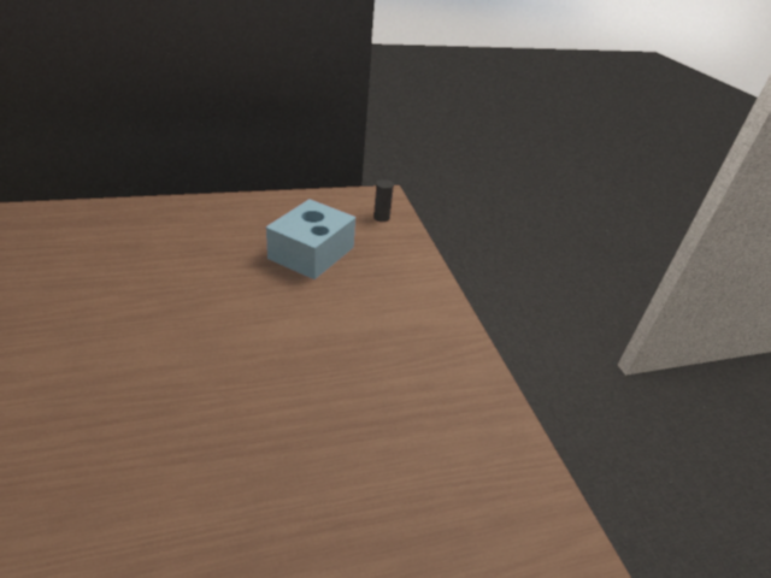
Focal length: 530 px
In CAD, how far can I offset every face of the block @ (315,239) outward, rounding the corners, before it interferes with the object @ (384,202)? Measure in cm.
9.0 cm
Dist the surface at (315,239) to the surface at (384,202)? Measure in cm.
17.9 cm
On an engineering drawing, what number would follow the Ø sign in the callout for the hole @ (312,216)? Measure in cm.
3.4 cm
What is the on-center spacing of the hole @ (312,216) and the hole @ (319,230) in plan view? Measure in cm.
3.9 cm
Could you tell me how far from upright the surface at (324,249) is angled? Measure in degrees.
1°
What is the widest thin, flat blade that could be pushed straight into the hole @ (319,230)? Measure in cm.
2.7 cm
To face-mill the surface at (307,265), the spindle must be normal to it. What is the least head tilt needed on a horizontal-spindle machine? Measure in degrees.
0°
